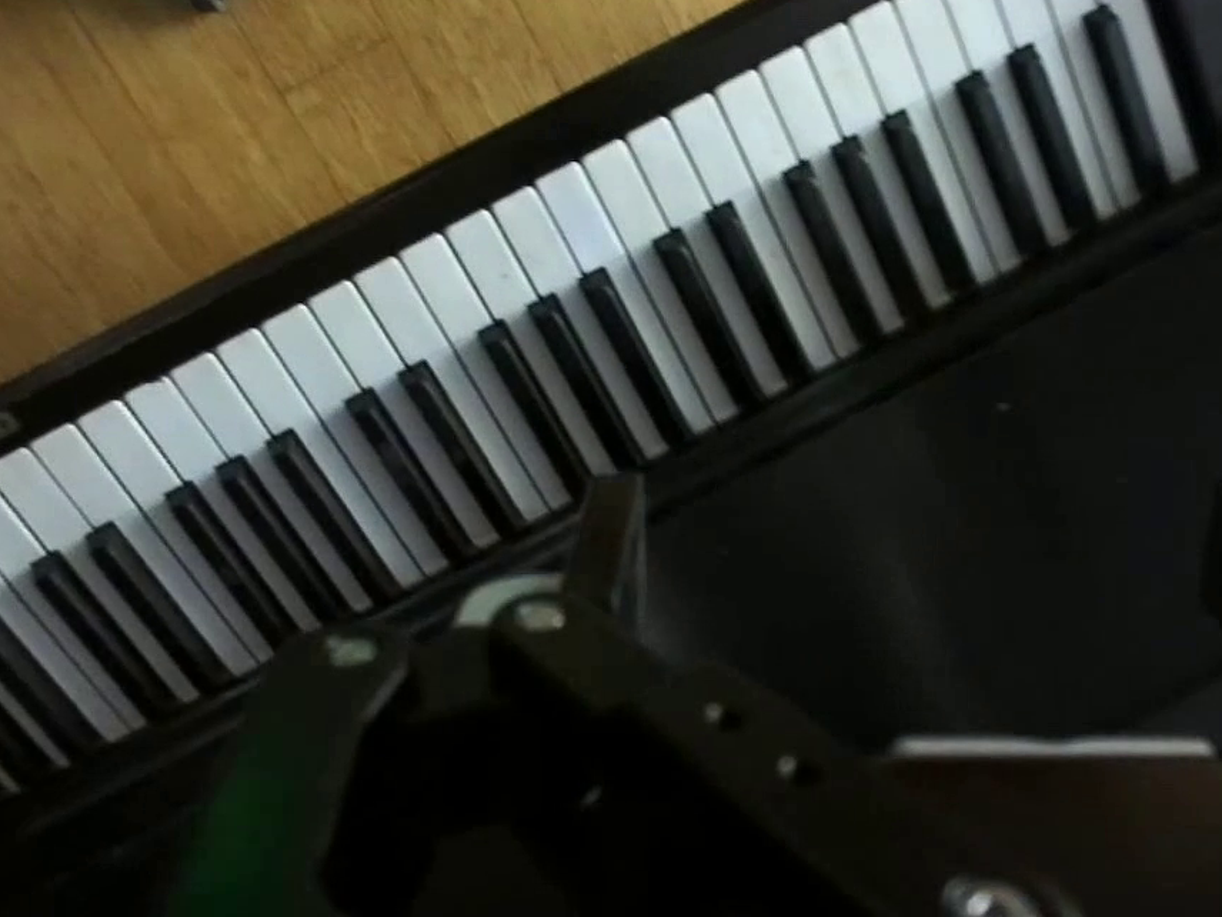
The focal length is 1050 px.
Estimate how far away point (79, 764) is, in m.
0.511
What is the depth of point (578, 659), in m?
0.109
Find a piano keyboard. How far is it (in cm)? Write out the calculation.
Pixel: (60, 600)
Opposite edges: (386, 258), (526, 526)
Span in pixels = sqrt((526 - 386)^2 + (526 - 258)^2) = 302 px
Physical span: about 14.7 cm
Depth = focal length * physical span / span in pixels = 1050 * 14.7 / 302 = 51.1 cm
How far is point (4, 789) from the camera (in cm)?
51.3
